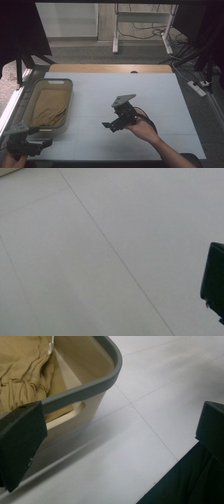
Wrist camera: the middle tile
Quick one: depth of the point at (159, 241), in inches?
9.8 in
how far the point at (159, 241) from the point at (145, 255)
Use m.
0.020 m
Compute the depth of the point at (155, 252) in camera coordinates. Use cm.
24.3 cm
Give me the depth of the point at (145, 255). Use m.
0.240 m
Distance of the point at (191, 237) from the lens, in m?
0.254 m
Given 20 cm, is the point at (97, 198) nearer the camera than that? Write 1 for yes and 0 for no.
0
